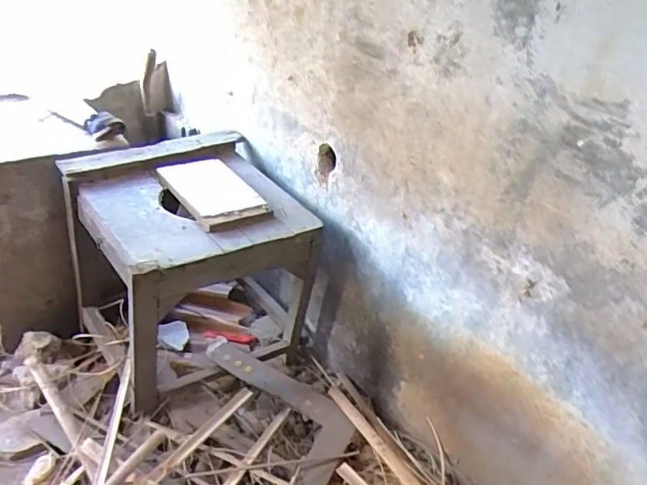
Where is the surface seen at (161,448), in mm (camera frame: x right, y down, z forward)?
(-331, 421, 1088)

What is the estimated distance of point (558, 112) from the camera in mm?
762

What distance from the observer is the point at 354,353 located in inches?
51.24

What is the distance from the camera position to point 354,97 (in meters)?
1.101

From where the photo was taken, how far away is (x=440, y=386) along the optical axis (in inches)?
44.10

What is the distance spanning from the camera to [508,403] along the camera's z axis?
3.197 ft

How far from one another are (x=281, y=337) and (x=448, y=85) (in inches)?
29.64

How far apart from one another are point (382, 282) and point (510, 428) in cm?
38.5

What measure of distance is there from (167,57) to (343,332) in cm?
100.8

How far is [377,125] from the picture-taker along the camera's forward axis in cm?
107.0

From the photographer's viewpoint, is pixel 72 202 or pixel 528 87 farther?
pixel 72 202

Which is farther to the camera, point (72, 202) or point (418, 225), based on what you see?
point (72, 202)

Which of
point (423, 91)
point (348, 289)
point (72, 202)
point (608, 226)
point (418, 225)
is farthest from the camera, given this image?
point (348, 289)

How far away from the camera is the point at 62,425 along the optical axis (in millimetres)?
1056

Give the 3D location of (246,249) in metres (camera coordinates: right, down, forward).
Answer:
(-0.152, 0.013, 1.045)

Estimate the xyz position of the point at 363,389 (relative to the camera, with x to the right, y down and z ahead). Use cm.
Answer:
(9.9, 36.0, 129.9)

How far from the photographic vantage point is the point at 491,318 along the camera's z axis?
963 millimetres

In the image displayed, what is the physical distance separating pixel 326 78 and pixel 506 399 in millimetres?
747

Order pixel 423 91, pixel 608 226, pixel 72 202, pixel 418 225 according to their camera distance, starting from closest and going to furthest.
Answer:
pixel 608 226 → pixel 423 91 → pixel 418 225 → pixel 72 202

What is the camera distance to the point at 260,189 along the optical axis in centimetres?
124.7

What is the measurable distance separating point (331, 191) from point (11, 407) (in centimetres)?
83.2

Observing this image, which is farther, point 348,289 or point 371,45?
point 348,289

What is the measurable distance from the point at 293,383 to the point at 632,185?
856 millimetres
